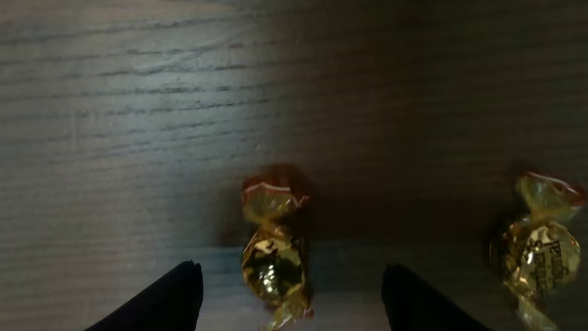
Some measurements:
The z-distance from the camera to pixel (x=62, y=237) is 11.1 cm.
The gold candy at (x=274, y=266) is at a depth of 9.6 cm.
The camera is separated from pixel (x=520, y=11) by 9.3 cm.
By my estimate, pixel (x=450, y=106) is 10.0 cm from the camera.
Looking through the camera, pixel (x=387, y=191) is about 10.7 cm away.
The straight-line distance between the gold candy at (x=274, y=266) and pixel (x=62, y=237) is 7.5 cm.
The z-distance from the camera to pixel (x=489, y=145) is 10.3 cm.
The estimated depth of pixel (x=274, y=213) from the camera is 9.8 cm.
